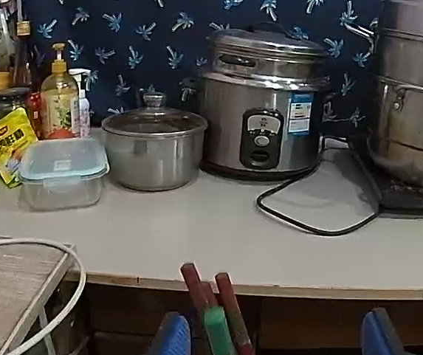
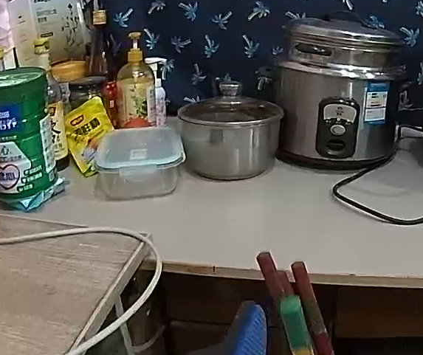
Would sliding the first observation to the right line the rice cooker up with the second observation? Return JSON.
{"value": "yes"}
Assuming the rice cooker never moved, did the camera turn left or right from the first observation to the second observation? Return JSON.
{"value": "left"}
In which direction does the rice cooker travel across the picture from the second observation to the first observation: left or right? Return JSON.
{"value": "left"}
